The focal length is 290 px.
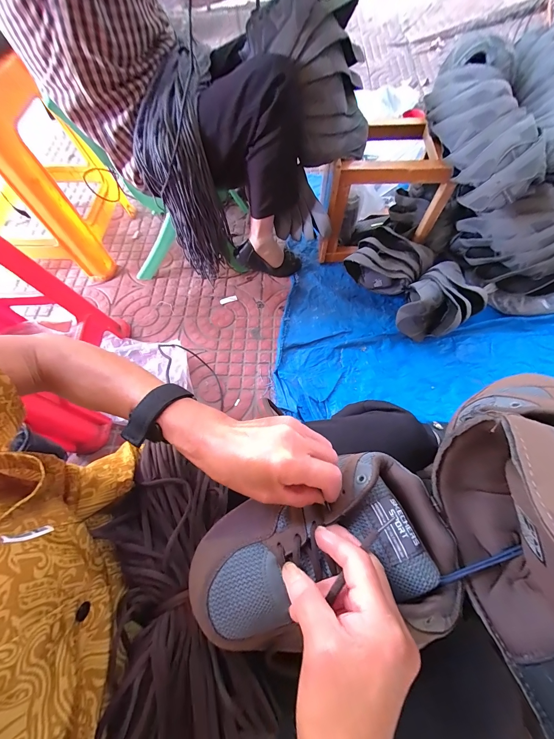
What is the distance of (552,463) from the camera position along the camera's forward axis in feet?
0.46

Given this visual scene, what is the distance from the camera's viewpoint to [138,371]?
27.0 centimetres

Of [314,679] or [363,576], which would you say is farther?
[363,576]

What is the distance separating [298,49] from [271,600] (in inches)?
33.03

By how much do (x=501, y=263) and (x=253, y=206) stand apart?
691mm

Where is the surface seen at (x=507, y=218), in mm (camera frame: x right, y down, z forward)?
(570, -374, 708)

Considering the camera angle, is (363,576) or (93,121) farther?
(93,121)

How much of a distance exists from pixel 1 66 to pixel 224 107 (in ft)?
1.43

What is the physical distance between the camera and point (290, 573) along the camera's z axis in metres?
0.20

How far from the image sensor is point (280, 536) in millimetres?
240

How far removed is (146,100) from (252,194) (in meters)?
0.27

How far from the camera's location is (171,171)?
0.66 m

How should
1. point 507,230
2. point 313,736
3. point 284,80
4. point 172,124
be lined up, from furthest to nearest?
point 507,230 > point 172,124 > point 284,80 > point 313,736

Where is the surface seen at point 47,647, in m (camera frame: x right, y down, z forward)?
(-0.152, 0.184, 0.190)

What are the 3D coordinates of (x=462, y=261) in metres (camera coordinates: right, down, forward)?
(0.587, -0.342, 0.909)

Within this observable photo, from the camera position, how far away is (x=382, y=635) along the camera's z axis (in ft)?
0.49

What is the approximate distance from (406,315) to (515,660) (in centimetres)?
71.0

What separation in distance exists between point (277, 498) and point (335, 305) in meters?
0.77

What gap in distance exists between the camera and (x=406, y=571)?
0.20m

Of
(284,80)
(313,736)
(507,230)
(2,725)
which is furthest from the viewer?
(507,230)

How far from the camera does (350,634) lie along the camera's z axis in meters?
0.15

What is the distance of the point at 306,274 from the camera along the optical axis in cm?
94.8

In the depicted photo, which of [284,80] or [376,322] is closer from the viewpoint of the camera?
[284,80]
